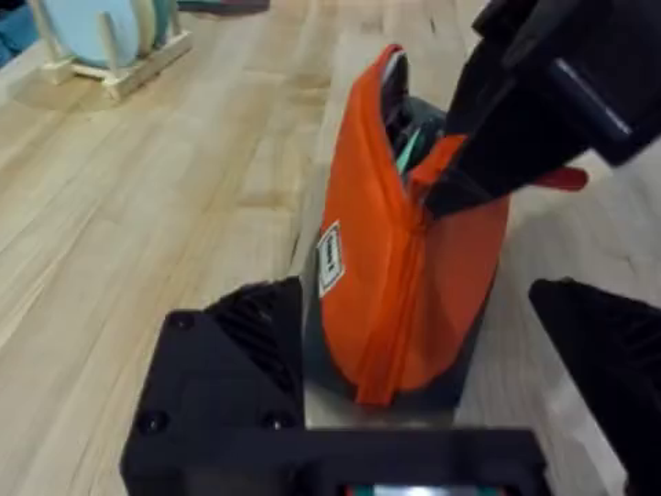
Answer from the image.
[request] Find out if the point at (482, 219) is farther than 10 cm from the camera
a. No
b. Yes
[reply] b. Yes
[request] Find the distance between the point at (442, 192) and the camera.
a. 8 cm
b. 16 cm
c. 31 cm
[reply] b. 16 cm
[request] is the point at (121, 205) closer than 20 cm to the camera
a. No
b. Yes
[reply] a. No
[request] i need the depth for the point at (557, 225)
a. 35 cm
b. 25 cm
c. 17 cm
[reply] a. 35 cm
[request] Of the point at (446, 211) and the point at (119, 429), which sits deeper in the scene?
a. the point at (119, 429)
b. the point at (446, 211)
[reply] a. the point at (119, 429)
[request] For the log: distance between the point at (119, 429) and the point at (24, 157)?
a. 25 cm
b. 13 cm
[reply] a. 25 cm
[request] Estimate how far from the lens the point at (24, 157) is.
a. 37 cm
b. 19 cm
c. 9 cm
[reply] a. 37 cm
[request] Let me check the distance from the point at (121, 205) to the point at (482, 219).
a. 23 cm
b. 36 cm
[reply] a. 23 cm
